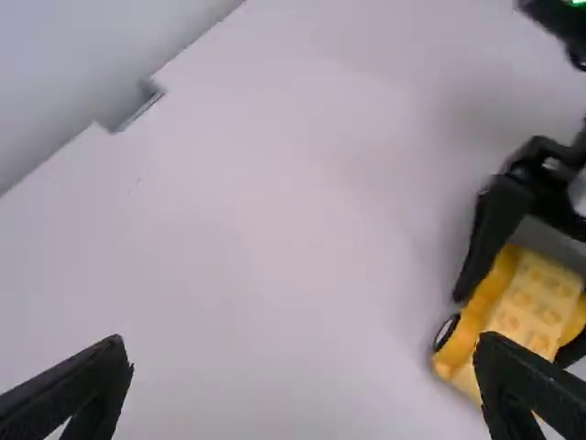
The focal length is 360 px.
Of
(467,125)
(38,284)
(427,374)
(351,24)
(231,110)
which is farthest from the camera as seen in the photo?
(351,24)

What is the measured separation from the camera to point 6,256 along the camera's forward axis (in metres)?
0.27

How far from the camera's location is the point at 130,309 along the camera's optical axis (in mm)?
248

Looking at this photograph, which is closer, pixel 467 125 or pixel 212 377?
pixel 212 377

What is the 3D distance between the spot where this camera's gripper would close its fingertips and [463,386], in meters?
0.14

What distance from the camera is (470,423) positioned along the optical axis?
0.671 ft

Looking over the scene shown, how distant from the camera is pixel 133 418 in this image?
0.22 metres

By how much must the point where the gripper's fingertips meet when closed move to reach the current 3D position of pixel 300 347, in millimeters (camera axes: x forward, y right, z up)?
(134, -1, -45)

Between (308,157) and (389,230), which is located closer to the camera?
(389,230)

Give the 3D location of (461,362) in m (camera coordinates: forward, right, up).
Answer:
(0.187, 0.085, -0.073)

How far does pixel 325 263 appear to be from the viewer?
25.4 cm

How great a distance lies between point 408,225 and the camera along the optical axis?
0.26 m

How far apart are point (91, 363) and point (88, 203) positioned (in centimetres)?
25.3

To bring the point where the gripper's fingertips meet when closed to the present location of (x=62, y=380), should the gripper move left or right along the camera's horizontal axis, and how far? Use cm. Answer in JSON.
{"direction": "left", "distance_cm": 4.7}

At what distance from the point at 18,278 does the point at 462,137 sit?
14.36 inches

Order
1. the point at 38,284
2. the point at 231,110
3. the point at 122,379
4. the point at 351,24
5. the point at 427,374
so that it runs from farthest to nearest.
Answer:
the point at 351,24, the point at 231,110, the point at 38,284, the point at 427,374, the point at 122,379

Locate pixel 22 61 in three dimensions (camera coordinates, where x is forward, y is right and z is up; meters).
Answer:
(0.284, -0.223, 0.129)

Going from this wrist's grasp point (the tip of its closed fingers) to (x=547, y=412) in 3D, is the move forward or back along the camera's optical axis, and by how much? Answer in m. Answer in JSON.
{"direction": "back", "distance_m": 0.027}

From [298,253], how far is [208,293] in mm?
69

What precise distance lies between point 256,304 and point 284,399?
0.06 m

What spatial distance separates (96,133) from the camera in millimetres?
326

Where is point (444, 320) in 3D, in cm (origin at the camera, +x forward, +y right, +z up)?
(23.1, 9.3, -6.3)

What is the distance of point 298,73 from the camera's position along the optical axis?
342 millimetres

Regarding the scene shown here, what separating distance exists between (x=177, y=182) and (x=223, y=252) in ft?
0.25

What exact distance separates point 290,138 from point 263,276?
123 millimetres

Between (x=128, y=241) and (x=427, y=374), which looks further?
(x=128, y=241)

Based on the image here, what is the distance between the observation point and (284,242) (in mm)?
263
